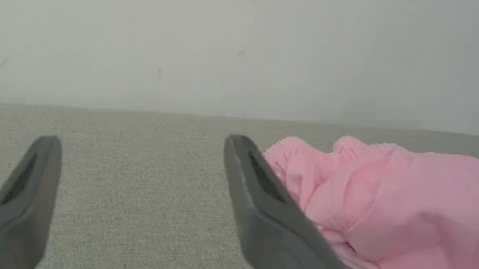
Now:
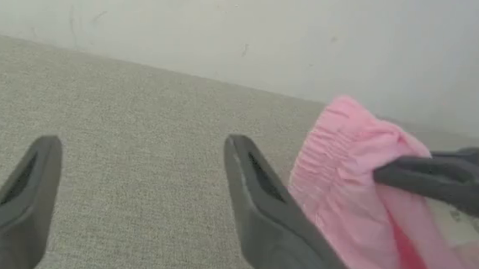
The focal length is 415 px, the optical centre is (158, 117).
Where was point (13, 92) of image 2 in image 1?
out of view
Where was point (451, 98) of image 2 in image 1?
[360, 93]
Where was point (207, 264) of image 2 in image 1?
out of view
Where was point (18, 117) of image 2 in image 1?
out of view
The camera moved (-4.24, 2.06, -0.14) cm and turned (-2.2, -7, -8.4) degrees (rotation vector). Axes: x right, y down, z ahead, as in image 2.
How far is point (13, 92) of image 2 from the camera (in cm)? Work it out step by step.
Match in image 1: out of view, so can't triangulate
Depth by eye ≈ 35.5 cm
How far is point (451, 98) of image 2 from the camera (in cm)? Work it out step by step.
Match in image 1: (360, 93)
Lens distortion: too large to triangulate
Depth by eye ≈ 67.4 cm
